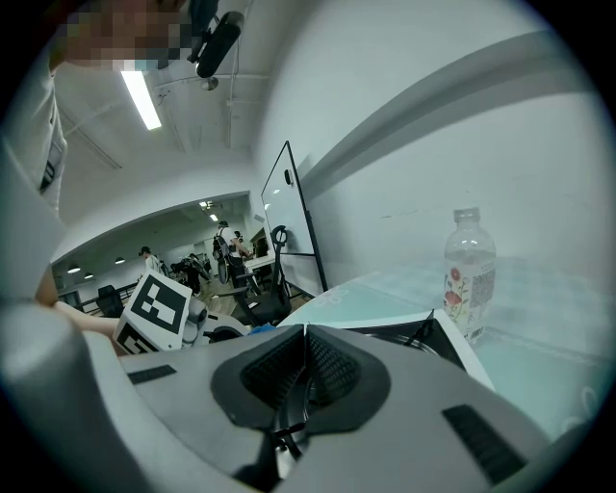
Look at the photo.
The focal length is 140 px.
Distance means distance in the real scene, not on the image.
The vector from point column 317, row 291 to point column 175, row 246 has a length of 4.29 m.
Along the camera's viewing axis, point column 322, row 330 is 0.09 m out.
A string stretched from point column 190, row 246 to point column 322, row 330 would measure 4.87 m.
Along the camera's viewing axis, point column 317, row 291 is 1.83 m out.
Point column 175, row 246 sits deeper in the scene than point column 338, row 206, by 2.23 m.
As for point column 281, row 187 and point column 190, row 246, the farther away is point column 190, row 246.
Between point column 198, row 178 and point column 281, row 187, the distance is 2.13 m.
